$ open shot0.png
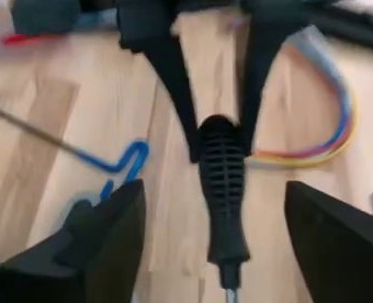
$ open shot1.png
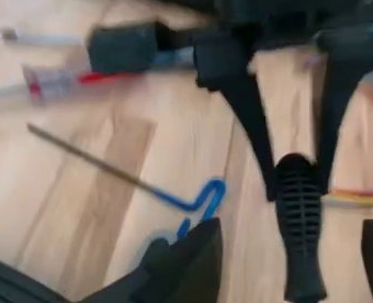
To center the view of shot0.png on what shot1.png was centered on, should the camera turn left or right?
left

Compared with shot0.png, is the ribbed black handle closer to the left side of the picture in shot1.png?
no

